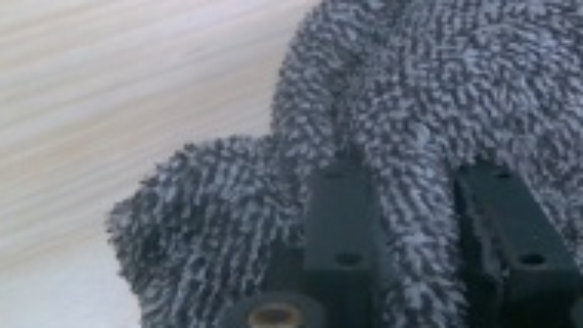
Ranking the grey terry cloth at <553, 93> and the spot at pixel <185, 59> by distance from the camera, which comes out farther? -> The spot at pixel <185, 59>
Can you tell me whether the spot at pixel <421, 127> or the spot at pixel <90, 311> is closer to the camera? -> The spot at pixel <421, 127>
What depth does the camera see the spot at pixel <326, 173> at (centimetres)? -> 9.4 cm
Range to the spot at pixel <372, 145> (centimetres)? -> 9.7 cm
